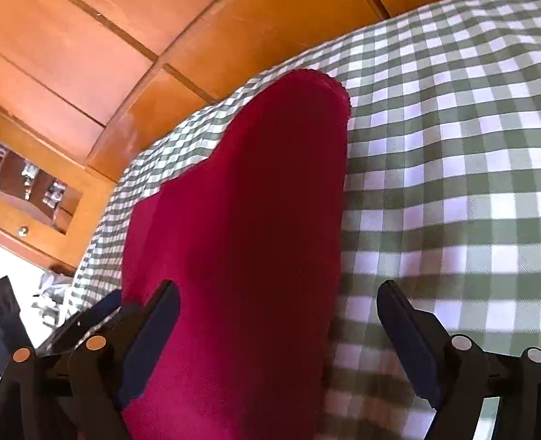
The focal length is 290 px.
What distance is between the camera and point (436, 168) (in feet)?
0.499

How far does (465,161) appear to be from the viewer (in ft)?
0.459

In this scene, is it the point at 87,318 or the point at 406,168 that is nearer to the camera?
the point at 406,168

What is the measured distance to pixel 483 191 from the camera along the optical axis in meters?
0.126

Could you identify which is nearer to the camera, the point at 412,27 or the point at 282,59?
the point at 412,27

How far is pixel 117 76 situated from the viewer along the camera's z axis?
52.1cm

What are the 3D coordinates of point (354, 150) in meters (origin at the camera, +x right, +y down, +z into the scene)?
(0.062, -0.051, 0.205)

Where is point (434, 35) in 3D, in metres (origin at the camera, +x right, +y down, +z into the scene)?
(0.148, -0.165, 0.192)

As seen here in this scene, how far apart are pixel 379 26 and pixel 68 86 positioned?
734 mm

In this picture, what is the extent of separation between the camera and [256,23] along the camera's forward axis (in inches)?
14.38

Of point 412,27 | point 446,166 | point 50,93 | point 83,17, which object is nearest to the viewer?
point 446,166

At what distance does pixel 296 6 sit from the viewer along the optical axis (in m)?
0.324

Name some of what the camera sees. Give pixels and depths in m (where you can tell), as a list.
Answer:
- checked cover (515, 177): 0.114 m
- wooden nightstand (7, 186)

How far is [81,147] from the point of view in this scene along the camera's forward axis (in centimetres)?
85.6

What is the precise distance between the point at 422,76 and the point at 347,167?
101mm

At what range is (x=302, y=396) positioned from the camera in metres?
0.140

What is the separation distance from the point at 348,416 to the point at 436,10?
0.353 m

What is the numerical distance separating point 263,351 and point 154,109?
63.3 centimetres
